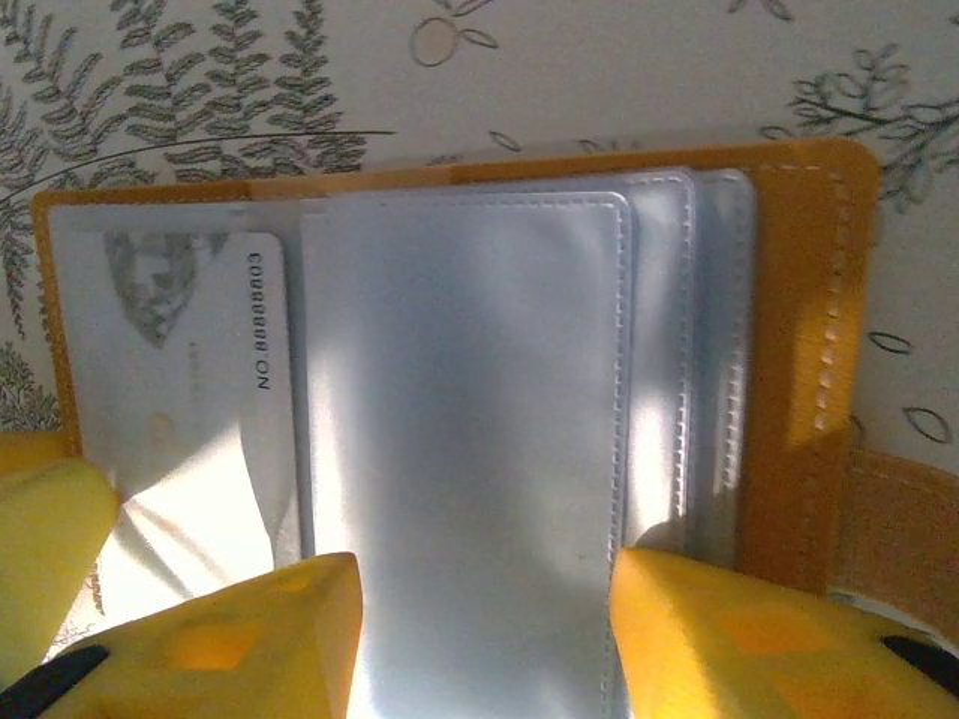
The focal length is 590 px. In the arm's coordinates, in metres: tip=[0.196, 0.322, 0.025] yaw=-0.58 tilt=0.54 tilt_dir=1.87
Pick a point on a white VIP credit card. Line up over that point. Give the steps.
White VIP credit card: at (174, 315)
Going straight down, the gripper lands at: (500, 572)
Gap right in the image: about -0.067 m
Gap up in the image: about 0.044 m
Image right, in the arm's axes = (cos(yaw), sin(yaw)) = (cos(-0.58), sin(-0.58)) = (0.836, -0.548)
Image up, in the arm's axes = (-sin(yaw), cos(yaw)) = (0.548, 0.836)
Move = gap right * image right + gap up * image up = -0.067 * (0.836, -0.548) + 0.044 * (0.548, 0.836) = (-0.032, 0.074) m
Target = tip + move = (0.196, 0.322) + (-0.032, 0.074) = (0.164, 0.396) m
Distance to move = sqrt((-0.032)^2 + 0.074^2) = 0.081 m
Already lined up (within 0.02 m)? 0.081 >= 0.02, so no
